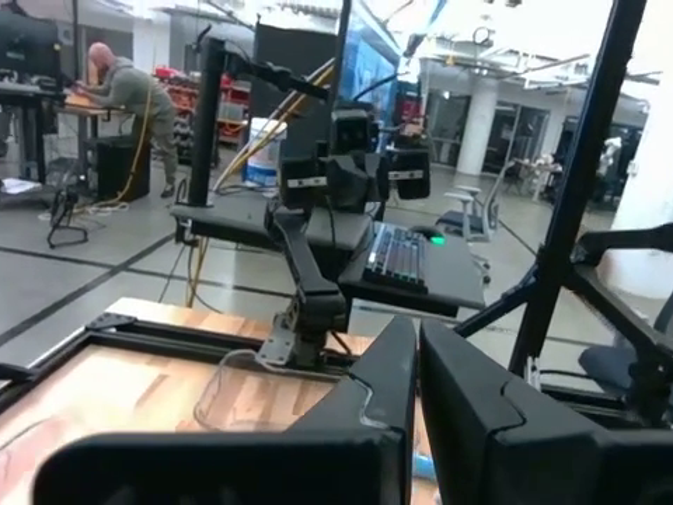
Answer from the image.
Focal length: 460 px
<question>From this vantage point, how far off is the point at x=126, y=348? In m, please.</question>
<answer>0.79 metres</answer>
<question>From this vantage point, how far off is the point at x=380, y=342? In m, please.</question>
<answer>0.09 metres</answer>
<question>From this vantage point, how far off is the point at x=631, y=110? In m, please.</question>
<answer>3.72 metres</answer>
<question>From this vantage point, how far off is the point at x=513, y=104? In m, please.</question>
<answer>4.37 metres</answer>
<question>From this vantage point, how far off is the point at x=670, y=65? In m, please.</question>
<answer>3.23 metres</answer>
<question>From this vantage point, how far off is the point at x=612, y=408? In m, please.</question>
<answer>0.76 metres</answer>
<question>What's the z-distance of the point at x=10, y=354 from the camera? In m, please.</question>
<answer>2.13 metres</answer>
